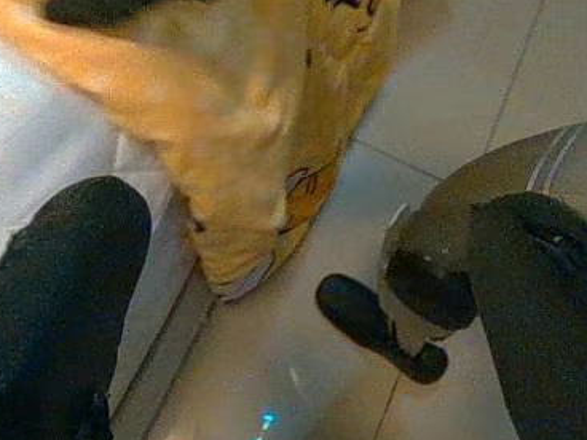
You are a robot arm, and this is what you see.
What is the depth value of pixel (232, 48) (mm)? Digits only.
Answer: 351
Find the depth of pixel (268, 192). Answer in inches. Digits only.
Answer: 17.5
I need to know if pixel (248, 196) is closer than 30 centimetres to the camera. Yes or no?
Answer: No.
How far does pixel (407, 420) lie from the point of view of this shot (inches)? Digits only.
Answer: 32.6
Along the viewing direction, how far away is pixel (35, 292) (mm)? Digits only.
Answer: 69
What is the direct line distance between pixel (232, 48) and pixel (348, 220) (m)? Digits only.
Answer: 0.554
